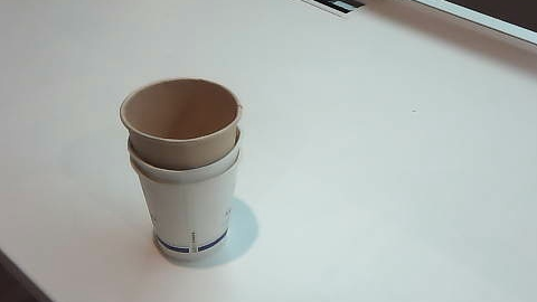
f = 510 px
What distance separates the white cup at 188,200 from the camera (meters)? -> 0.337 m
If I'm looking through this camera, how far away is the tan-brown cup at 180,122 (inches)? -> 14.6 in
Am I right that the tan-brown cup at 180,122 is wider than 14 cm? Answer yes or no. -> no
